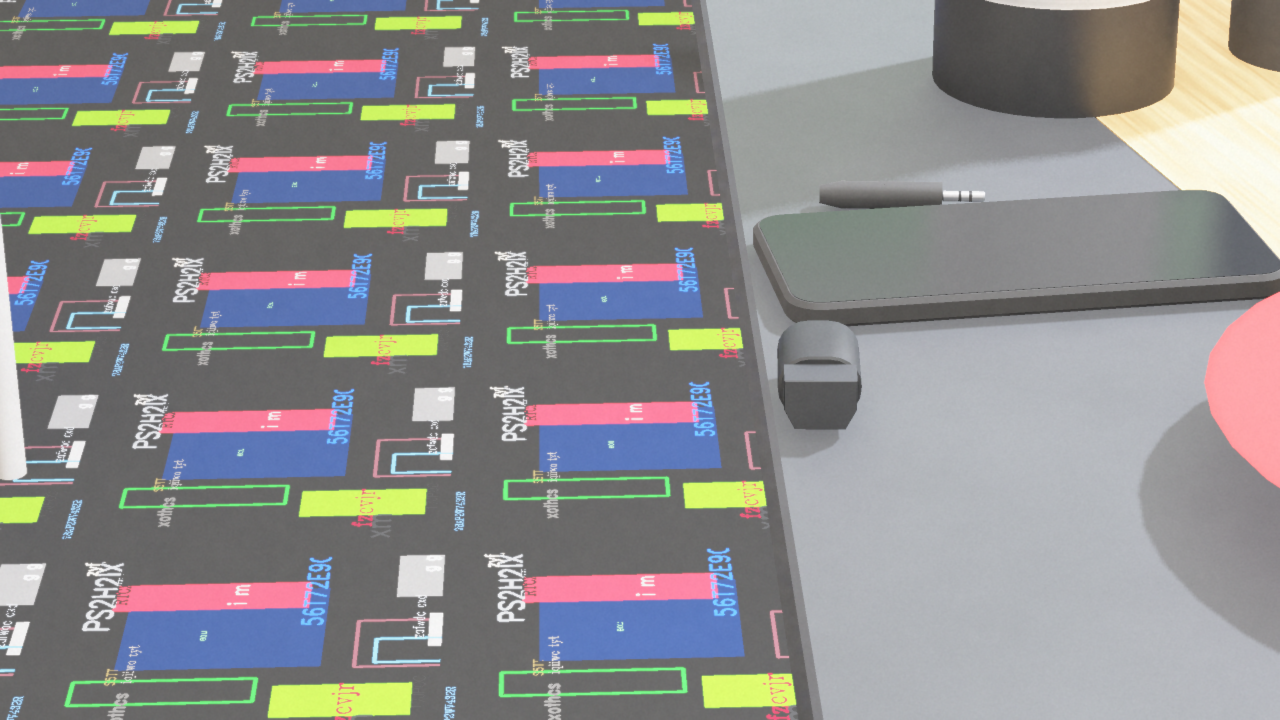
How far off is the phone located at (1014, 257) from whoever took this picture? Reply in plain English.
Its depth is about 0.94 m.

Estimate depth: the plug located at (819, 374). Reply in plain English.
About 0.84 m.

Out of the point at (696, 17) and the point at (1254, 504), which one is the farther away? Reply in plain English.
The farther one is the point at (696, 17).

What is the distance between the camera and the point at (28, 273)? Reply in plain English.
Maybe 3.24 m.

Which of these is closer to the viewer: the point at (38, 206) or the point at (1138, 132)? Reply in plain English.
The point at (1138, 132) is nearer the lens.

